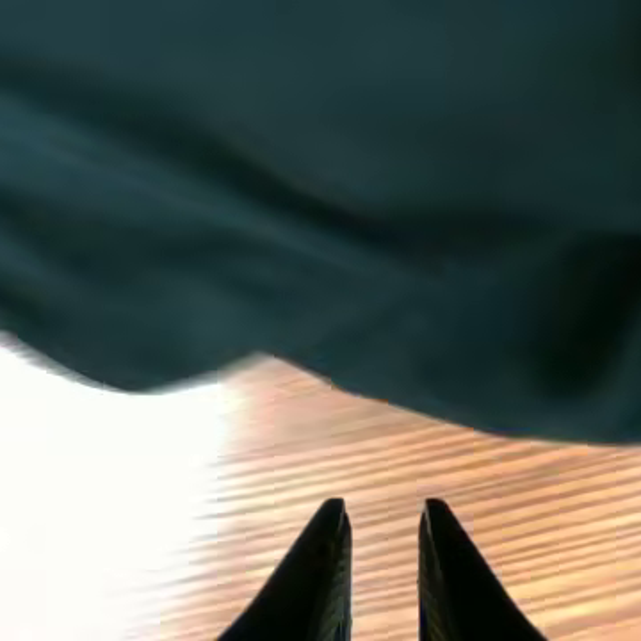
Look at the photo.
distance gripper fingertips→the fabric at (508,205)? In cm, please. 10.2 cm
